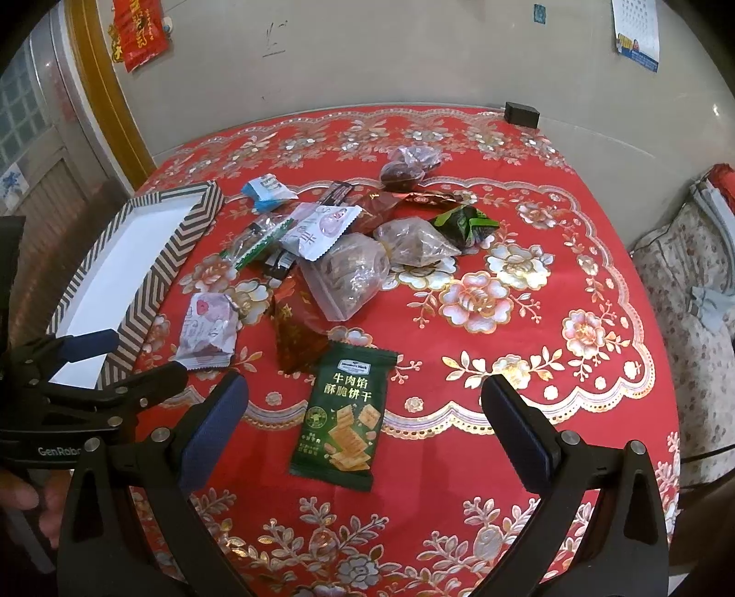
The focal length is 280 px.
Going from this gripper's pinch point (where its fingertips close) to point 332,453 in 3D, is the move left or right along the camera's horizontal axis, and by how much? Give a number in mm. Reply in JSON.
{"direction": "left", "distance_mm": 20}

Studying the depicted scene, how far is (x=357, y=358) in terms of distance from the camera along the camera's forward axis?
0.185 metres

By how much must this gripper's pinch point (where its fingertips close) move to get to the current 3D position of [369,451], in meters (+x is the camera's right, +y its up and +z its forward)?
(0.002, -0.054, 0.024)

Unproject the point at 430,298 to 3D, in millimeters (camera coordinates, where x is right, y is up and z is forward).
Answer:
(52, 1, 219)

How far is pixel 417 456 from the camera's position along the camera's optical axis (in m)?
0.156

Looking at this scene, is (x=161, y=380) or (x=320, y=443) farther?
(x=320, y=443)

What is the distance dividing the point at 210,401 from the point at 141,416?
0.186m

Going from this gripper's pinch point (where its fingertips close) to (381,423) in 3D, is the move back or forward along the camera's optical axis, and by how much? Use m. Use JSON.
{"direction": "forward", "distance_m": 0.035}

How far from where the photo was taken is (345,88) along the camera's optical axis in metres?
0.478

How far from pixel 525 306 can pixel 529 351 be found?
0.131 ft

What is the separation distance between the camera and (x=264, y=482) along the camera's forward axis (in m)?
0.152

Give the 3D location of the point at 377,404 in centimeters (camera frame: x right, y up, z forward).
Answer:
(0.8, -6.5, 16.9)

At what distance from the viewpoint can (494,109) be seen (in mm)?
461

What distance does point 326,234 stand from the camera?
8.59 inches

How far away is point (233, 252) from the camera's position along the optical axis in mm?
219

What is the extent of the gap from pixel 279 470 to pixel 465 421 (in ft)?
0.417

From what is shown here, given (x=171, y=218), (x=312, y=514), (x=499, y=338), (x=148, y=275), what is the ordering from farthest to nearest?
1. (x=171, y=218)
2. (x=148, y=275)
3. (x=499, y=338)
4. (x=312, y=514)

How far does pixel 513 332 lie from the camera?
0.195m

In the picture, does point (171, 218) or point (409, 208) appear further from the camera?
point (171, 218)

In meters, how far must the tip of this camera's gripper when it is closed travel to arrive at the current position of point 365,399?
0.049

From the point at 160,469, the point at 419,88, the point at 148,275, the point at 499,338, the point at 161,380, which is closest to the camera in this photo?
the point at 160,469

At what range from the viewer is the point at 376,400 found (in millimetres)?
170

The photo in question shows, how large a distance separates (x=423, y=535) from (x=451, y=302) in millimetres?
171

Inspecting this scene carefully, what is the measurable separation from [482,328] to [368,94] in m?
0.547

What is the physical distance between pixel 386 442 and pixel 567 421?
131mm

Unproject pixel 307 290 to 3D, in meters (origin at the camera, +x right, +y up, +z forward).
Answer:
(-0.040, 0.007, 0.195)
